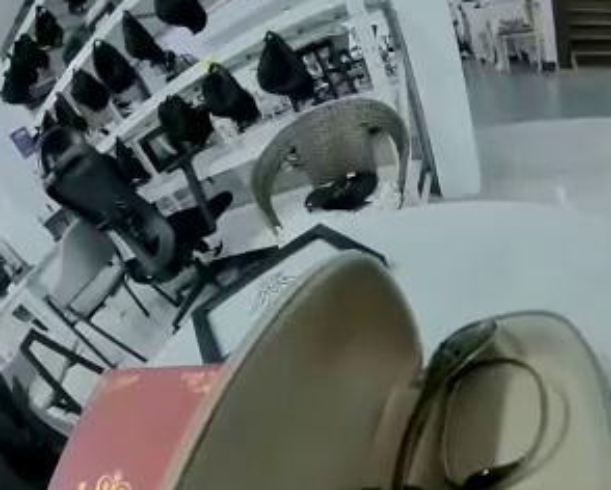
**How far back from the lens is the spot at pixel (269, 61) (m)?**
Approx. 1.099 m

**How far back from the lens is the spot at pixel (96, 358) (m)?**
Approx. 2.052 m

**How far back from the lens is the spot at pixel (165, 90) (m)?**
Approx. 1.398 m

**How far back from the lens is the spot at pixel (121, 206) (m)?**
Approx. 1.398 m

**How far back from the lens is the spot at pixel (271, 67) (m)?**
Approx. 1.105 m

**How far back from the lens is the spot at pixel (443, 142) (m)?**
Approx. 1.559 m

